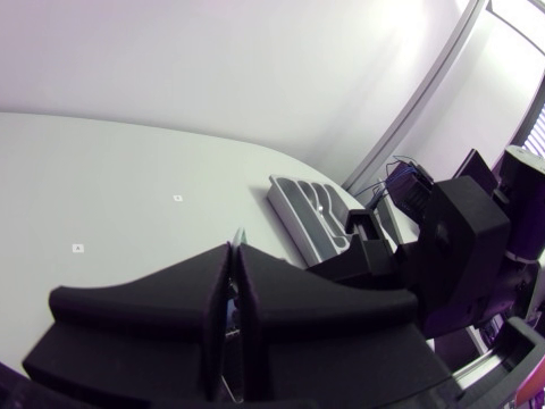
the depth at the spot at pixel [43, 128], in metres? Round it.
0.38 metres
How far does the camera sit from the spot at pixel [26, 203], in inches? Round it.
11 inches
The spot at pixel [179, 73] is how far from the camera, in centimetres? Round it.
56 centimetres
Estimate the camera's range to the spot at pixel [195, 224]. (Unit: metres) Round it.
0.47 metres
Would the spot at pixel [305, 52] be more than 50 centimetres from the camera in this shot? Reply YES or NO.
YES
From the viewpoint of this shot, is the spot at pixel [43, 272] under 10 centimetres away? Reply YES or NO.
NO
